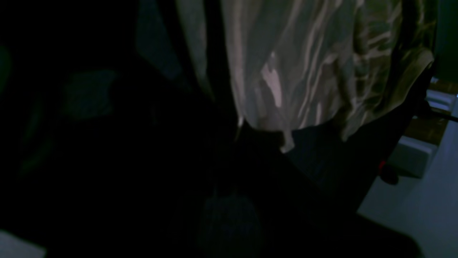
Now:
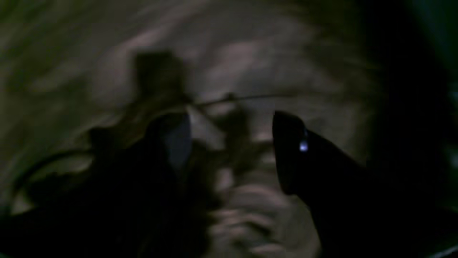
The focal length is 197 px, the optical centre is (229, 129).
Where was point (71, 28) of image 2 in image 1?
out of view
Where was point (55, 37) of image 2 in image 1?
out of view
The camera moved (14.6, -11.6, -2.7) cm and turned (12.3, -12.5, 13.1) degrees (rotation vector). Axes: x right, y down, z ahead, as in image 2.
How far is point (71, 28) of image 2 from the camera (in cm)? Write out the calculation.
Same point in image 1: out of view, so can't triangulate
Depth ≈ 12.6 cm
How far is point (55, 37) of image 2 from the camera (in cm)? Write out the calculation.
Same point in image 1: out of view, so can't triangulate
Depth ≈ 12.1 cm
